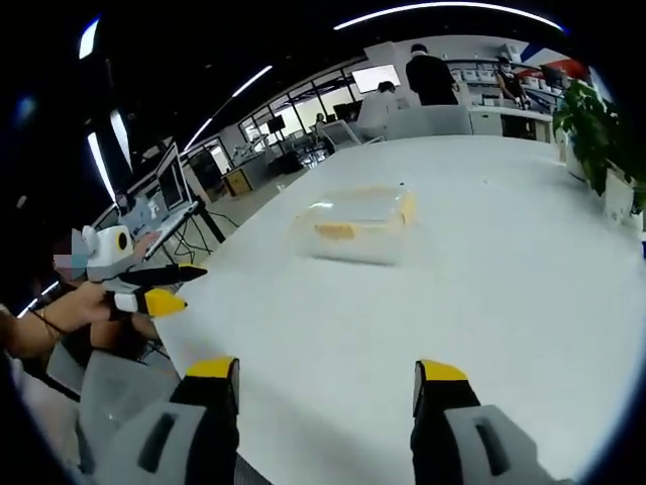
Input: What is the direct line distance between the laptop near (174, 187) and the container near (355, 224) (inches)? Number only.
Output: 29.5
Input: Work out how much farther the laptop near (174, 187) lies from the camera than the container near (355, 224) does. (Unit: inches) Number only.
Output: 14.0
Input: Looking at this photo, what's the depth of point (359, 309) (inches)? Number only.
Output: 10.1
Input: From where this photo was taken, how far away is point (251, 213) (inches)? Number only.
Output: 121.4
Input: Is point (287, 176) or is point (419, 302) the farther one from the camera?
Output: point (287, 176)
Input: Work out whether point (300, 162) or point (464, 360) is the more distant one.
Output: point (300, 162)
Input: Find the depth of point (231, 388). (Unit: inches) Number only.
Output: 2.9
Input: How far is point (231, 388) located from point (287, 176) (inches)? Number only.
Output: 180.4
